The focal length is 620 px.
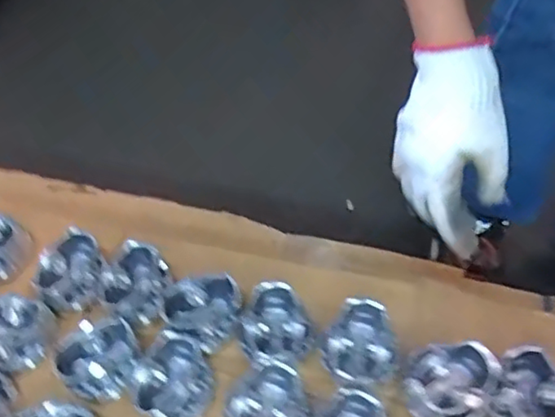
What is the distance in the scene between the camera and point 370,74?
191.9 cm

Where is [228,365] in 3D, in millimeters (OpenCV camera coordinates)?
(-48, 154, 609)

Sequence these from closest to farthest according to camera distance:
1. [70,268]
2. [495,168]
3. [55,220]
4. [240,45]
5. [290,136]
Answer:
[495,168]
[70,268]
[55,220]
[240,45]
[290,136]

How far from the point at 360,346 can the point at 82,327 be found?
26.5 centimetres

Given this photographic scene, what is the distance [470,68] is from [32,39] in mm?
1244

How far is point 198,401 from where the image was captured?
0.557 meters

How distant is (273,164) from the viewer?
6.183 feet

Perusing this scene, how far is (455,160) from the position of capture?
1.510 feet

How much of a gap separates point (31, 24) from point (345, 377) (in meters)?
1.190

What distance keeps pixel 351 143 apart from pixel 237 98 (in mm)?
403

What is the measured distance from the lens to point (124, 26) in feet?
5.407

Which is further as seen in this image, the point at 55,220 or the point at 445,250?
the point at 445,250

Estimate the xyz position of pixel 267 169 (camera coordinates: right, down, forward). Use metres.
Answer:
(-0.030, -0.119, 1.880)

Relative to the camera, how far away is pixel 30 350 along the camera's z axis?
605 millimetres

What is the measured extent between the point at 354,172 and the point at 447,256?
3.699 ft

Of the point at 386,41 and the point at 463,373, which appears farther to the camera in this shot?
the point at 386,41

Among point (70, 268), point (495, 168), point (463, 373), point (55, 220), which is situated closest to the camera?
point (495, 168)

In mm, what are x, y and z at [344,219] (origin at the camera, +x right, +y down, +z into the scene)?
(214, 34, 1986)

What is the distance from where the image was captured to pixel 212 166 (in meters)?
1.845

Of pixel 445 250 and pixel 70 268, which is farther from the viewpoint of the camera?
pixel 445 250

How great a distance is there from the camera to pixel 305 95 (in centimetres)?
184.4

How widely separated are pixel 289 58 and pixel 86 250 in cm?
123.2

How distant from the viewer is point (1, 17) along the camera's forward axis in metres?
1.311
